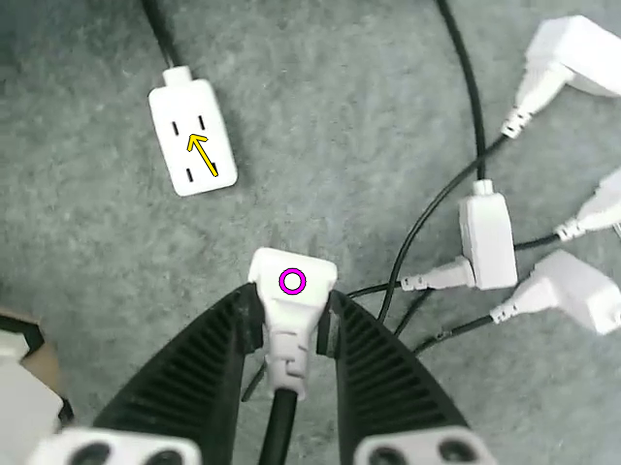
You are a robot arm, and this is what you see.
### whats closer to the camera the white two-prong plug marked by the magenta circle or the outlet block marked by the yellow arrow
the white two-prong plug

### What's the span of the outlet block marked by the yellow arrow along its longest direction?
0.056 metres

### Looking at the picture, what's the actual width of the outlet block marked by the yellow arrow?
0.030 metres

